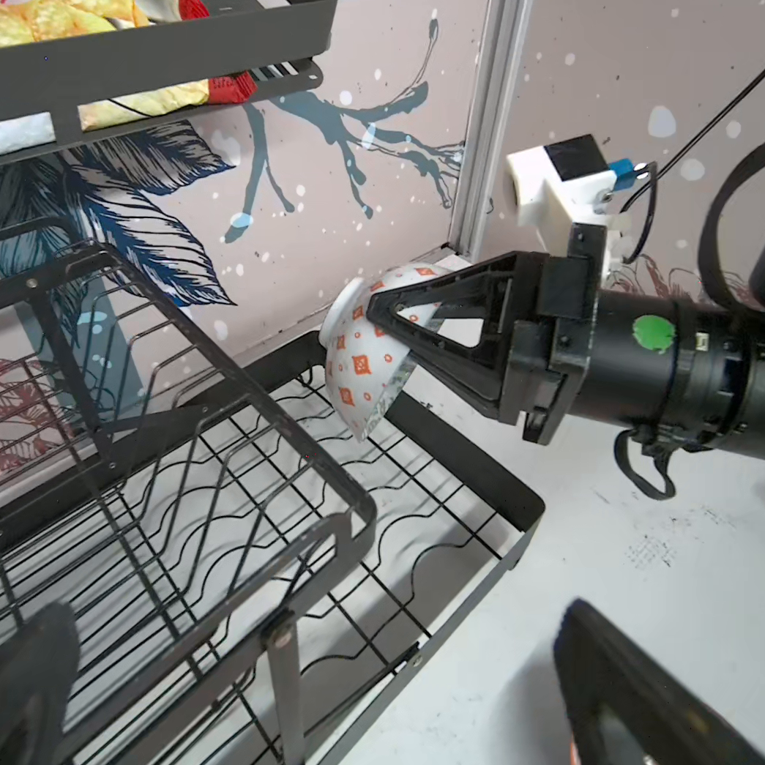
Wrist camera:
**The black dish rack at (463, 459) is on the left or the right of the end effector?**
Right.

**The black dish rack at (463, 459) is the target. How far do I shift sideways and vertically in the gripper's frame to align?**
14.2 cm to the right and 20.4 cm down.

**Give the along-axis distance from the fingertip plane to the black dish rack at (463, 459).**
29.3 cm.

